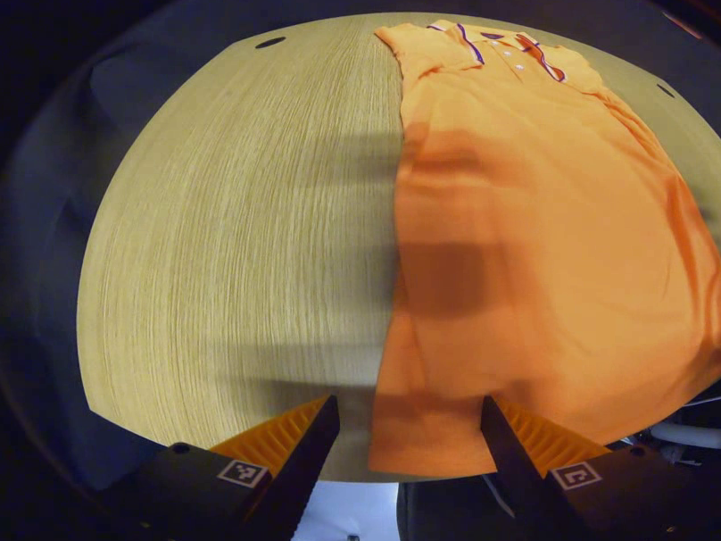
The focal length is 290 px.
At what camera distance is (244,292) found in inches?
6.51

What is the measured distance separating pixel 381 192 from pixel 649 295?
206 millimetres

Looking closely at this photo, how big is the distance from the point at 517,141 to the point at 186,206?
0.855 ft

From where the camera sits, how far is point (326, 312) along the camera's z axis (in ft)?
0.507

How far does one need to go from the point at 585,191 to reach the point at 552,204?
1.47 inches

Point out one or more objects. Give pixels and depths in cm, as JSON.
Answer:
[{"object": "orange shirt", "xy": [553, 253], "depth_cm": 14.2}]

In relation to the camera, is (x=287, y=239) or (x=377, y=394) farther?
(x=287, y=239)

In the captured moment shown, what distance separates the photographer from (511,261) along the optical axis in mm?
146

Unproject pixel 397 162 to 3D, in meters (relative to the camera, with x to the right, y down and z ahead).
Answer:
(0.022, -0.082, 0.179)

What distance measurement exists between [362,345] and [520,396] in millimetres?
95

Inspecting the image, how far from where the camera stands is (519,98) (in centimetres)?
18.5

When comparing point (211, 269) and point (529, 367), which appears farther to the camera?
point (211, 269)

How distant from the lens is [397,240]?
0.161 m

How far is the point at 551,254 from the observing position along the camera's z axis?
0.143m

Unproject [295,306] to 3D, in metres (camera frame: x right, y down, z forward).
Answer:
(-0.037, 0.023, 0.158)

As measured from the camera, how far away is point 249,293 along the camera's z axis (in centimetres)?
16.5

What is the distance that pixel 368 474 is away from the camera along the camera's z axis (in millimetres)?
127
